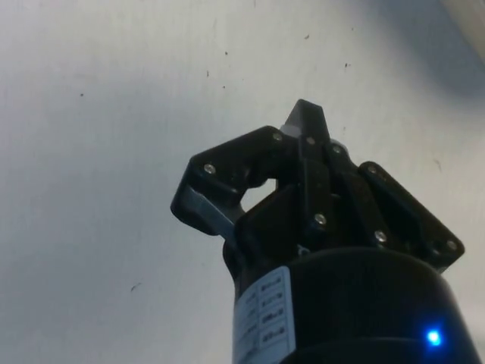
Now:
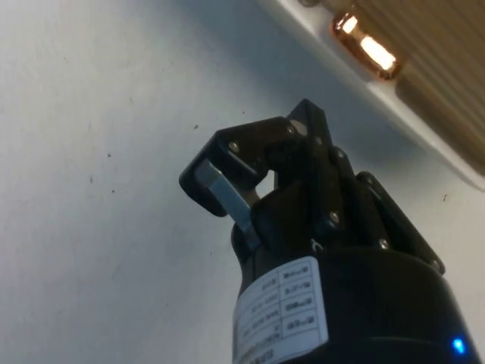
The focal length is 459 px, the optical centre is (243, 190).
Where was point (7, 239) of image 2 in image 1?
[129, 116]
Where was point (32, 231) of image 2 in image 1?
[151, 113]
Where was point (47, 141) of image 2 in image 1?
[176, 33]
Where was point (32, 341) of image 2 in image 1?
[137, 206]
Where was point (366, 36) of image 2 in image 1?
out of view
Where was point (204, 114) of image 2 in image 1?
[317, 26]
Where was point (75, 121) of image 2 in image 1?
[203, 18]
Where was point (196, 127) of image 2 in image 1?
[308, 38]
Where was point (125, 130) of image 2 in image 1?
[245, 32]
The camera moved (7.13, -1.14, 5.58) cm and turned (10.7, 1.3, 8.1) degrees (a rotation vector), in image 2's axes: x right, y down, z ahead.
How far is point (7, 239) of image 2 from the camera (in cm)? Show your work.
Match in image 1: (129, 116)
Lens distortion: small
Corrected for the turn = (129, 116) rotated by (-10.7, -1.3, -8.1) degrees = (116, 219)
Disparity in x = 116 - 7 = 109 px
Pixels from centre = 116 - 243 = -127 px
Depth = (focal length × move right - pixels from centre × move ahead) / disparity = (459 × 7.13 - (-127) × 5.58) / 109 = (3272.67 - (-708.66)) / 109 = 3981.33 / 109 = 36.5 cm
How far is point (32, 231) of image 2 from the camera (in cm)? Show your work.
Match in image 1: (151, 113)
Lens distortion: small
Corrected for the turn = (151, 113) rotated by (-10.7, -1.3, -8.1) degrees = (137, 213)
Disparity in x = 137 - 32 = 105 px
Pixels from centre = 137 - 243 = -106 px
Depth = (focal length × move right - pixels from centre × move ahead) / disparity = (459 × 7.13 - (-106) × 5.58) / 105 = (3272.67 - (-591.48)) / 105 = 3864.15 / 105 = 36.8 cm
